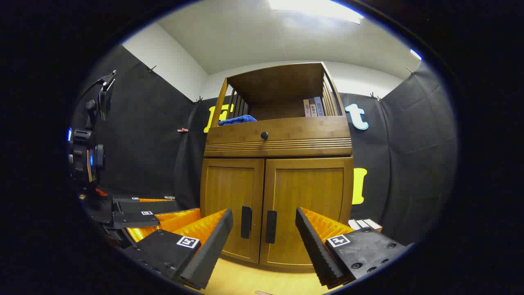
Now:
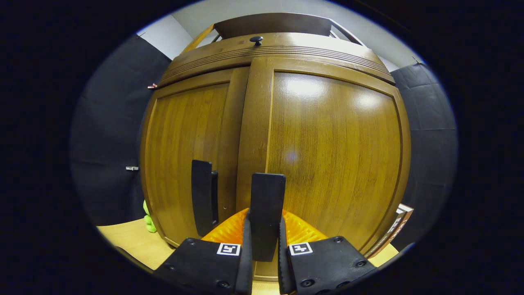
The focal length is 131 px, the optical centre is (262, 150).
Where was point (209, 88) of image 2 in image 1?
[243, 170]
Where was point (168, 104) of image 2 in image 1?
[218, 172]
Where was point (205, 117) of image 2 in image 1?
[244, 186]
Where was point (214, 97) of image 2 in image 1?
[247, 176]
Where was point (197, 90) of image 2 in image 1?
[237, 169]
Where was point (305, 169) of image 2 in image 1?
[287, 210]
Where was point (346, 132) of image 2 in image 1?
[306, 196]
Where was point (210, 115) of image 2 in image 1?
[246, 185]
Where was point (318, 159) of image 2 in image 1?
[292, 206]
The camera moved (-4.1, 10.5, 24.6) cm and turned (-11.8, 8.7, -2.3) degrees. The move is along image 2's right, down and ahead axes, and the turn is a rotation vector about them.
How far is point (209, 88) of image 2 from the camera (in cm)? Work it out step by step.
Match in image 1: (243, 170)
Lens distortion: too large to triangulate
Estimated depth ≈ 19.4 cm
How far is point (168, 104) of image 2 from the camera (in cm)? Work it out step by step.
Match in image 1: (218, 172)
Lens distortion: too large to triangulate
Estimated depth ≈ 21.1 cm
